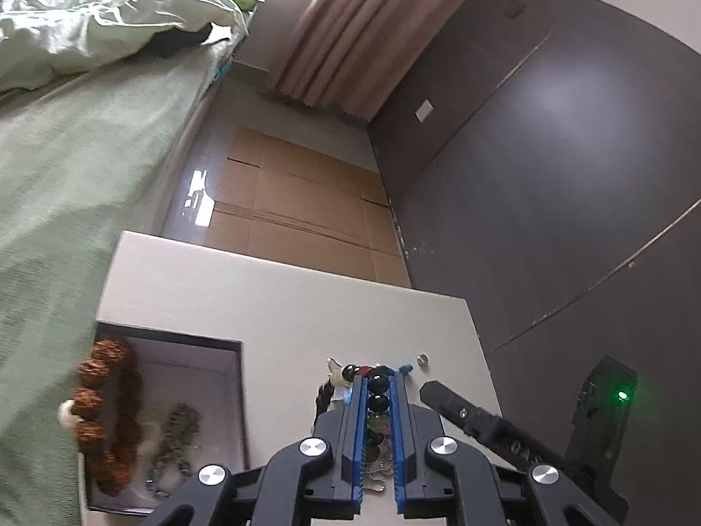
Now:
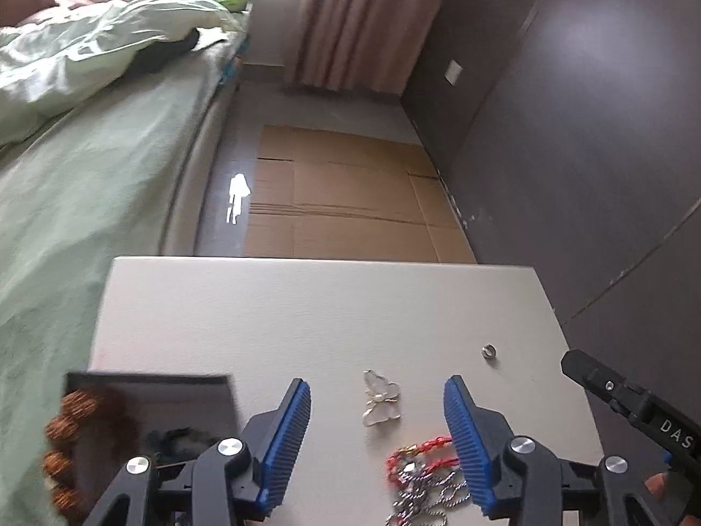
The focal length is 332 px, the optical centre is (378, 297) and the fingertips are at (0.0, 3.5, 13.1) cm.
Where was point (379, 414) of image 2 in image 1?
[336, 394]
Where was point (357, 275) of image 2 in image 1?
[320, 281]
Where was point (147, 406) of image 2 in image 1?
[152, 366]
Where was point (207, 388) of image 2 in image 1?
[218, 354]
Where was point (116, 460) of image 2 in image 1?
[121, 409]
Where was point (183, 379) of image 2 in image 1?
[205, 342]
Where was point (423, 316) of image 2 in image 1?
[373, 324]
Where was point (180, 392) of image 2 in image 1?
[190, 355]
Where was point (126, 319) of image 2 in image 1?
[132, 288]
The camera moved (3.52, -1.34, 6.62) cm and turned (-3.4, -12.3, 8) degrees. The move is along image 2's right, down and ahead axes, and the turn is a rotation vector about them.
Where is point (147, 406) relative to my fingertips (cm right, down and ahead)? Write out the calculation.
Same point in image 1: (152, 366)
Lens distortion: too large to triangulate
Depth ≈ 16.9 cm
Right of the camera ≈ -15.1 cm
Down from the camera ≈ 7.1 cm
From the fingertips = (right, down, depth) - fingertips = (-15.1, 7.1, 16.9) - (0.0, 3.5, 13.1) = (-15.1, 3.6, 3.8) cm
Between the fingers? no
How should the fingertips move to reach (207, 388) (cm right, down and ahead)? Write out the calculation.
Same point in image 1: (218, 354)
Lens distortion: large, but it mostly cancels out here
Without the rotation = (218, 354) rotated by (3.4, 12.3, -8) degrees = (307, 346)
Disparity in x = 307 - 207 = 100 px
Pixels from centre = 307 - 378 = -71 px
Depth = (focal length × move right - pixels from centre × move ahead) / disparity = (332 × 3.52 - (-71) × 6.62) / 100 = (1168.64 - (-470.02)) / 100 = 1638.66 / 100 = 16.4 cm
Right of the camera ≈ -9.6 cm
Down from the camera ≈ 5.1 cm
From the fingertips = (right, down, depth) - fingertips = (-9.6, 5.1, 16.4) - (0.0, 3.5, 13.1) = (-9.6, 1.6, 3.3) cm
Between the fingers? no
